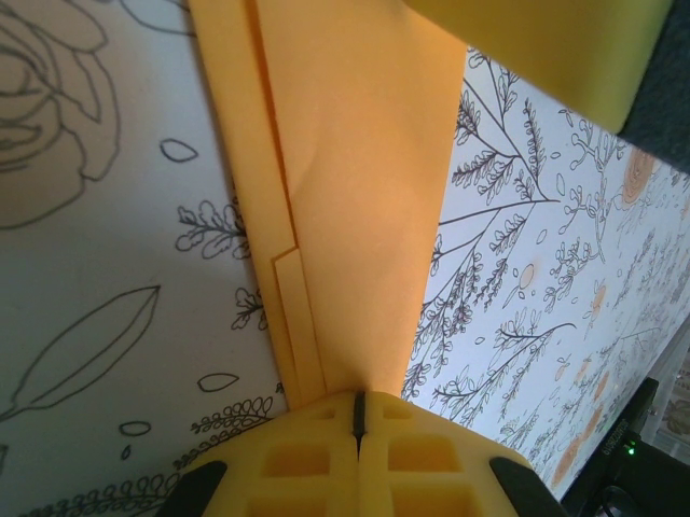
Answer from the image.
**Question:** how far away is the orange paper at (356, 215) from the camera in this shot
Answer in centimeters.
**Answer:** 7.3 centimeters.

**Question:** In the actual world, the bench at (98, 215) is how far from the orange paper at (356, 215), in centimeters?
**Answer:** 3.9 centimeters.

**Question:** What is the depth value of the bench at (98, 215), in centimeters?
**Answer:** 4.9 centimeters.

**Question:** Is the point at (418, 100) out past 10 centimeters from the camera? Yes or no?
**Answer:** No.

